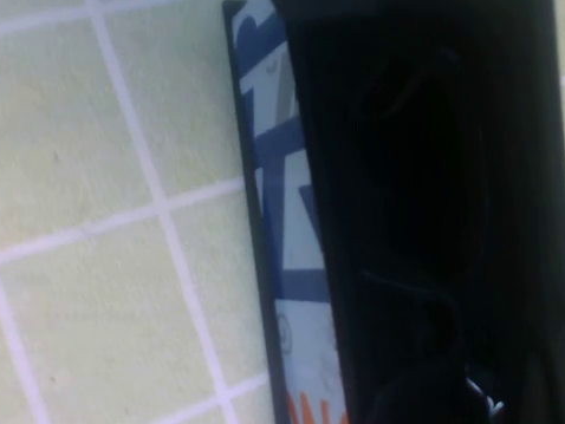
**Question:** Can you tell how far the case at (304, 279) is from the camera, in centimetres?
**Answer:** 15.7 centimetres or so.

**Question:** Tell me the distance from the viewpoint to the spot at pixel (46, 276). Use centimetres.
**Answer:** 16.4 centimetres.

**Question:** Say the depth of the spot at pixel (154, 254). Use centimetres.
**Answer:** It's roughly 17.3 centimetres from the lens.

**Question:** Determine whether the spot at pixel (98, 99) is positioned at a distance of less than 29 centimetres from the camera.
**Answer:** yes

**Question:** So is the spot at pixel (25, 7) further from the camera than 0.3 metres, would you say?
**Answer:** no

